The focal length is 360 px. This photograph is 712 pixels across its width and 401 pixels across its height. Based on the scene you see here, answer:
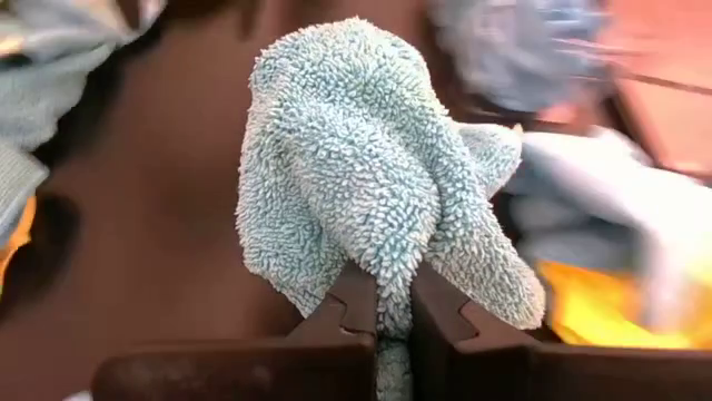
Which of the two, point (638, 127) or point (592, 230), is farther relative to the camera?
point (638, 127)

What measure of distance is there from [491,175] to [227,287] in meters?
0.18

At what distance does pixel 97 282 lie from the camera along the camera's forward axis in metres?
0.22

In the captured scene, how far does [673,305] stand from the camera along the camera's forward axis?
0.21 m

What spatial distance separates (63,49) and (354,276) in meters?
0.28

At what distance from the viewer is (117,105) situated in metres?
0.28

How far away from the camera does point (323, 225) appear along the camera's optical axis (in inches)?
4.03

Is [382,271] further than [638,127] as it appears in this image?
No

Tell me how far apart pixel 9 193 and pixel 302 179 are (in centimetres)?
19.7

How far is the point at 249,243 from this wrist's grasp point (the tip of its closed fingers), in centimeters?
4.4

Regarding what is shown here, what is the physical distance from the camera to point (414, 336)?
0.263ft

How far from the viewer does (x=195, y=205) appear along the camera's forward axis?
25.8cm

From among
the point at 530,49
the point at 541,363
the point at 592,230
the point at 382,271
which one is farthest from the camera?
the point at 530,49

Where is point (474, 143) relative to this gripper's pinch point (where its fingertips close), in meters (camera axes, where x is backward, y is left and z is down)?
(-0.039, -0.037, -0.043)

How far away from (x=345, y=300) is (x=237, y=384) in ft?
0.12

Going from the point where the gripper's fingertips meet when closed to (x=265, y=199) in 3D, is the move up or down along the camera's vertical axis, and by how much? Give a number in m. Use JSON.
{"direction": "up", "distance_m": 0.019}

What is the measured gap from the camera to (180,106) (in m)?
0.29

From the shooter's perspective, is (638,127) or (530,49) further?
(638,127)

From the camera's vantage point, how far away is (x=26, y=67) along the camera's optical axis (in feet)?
0.74

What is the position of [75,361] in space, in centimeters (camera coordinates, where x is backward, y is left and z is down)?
(-20.0, 15.9, 8.9)

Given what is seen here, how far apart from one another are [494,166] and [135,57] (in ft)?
1.02

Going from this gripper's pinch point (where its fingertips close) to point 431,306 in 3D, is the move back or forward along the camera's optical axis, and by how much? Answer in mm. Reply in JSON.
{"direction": "back", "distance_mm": 39}

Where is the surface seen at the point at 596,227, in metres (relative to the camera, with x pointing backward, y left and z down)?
(-0.261, -0.174, 0.018)

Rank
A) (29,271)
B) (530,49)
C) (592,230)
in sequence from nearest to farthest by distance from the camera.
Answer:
1. (29,271)
2. (592,230)
3. (530,49)

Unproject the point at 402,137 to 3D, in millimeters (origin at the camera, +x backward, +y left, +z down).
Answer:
(-108, -13, -20)

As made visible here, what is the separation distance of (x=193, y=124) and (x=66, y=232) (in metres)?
0.12

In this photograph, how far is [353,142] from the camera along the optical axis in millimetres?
101
